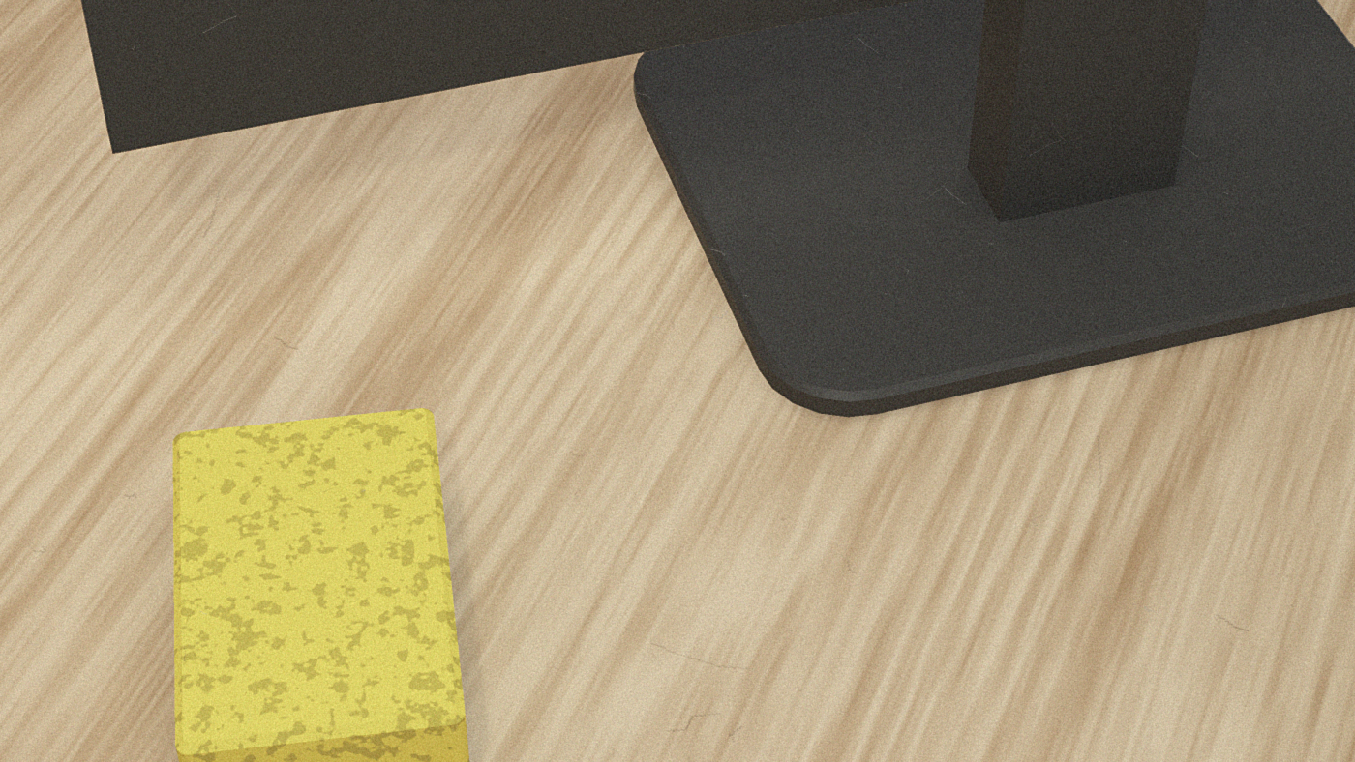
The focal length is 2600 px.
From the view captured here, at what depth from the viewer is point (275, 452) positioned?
65.3cm

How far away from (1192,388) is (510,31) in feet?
0.693

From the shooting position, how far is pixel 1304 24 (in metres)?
0.814

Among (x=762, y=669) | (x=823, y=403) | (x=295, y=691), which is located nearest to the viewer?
(x=295, y=691)

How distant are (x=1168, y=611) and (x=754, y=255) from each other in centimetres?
16.0

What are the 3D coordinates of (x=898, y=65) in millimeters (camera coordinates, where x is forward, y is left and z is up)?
(800, -68, 97)

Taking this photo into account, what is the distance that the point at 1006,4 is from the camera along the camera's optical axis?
0.708 m

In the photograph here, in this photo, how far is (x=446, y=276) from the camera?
2.455 feet

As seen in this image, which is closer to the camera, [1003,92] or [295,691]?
[295,691]

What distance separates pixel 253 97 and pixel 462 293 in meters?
0.099

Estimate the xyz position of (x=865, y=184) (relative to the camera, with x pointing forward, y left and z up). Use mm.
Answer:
(761, -55, 58)

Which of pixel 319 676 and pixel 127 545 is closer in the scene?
pixel 319 676

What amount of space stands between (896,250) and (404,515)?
180 mm

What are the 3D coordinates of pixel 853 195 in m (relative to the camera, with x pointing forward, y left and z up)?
(0.758, -0.051, 0.054)

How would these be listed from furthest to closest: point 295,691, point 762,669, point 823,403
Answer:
point 823,403
point 762,669
point 295,691

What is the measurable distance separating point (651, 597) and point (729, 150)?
165mm

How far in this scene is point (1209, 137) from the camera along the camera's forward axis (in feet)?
2.546

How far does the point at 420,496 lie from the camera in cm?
64.3

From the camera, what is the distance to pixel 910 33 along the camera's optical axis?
811mm

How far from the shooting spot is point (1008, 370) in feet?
2.333

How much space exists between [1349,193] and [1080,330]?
10.2 centimetres

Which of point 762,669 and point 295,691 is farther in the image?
point 762,669

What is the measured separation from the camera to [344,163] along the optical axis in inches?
30.82
